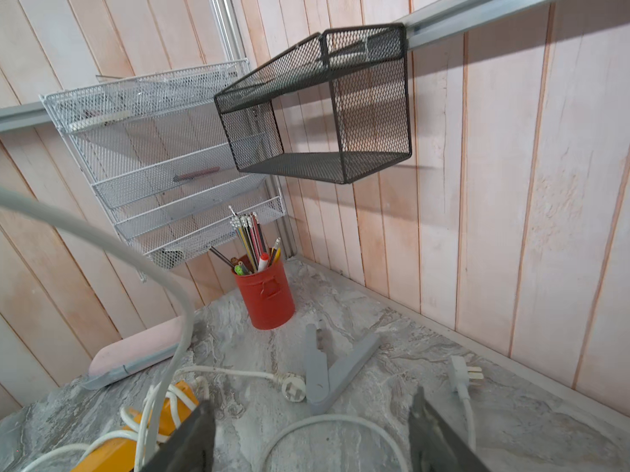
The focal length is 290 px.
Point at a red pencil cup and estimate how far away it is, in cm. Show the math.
Location: (264, 286)
Edges: (245, 304), (289, 288)
Size in pixels = √((289 - 245)² + (304 - 288)²) = 47 px
Real size ≈ 8.5 cm
Depth = focal length × real size / size in pixels = 290 × 8.5 / 47 = 52.4 cm
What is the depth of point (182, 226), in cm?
62.0
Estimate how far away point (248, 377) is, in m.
0.454
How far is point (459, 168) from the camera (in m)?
0.362
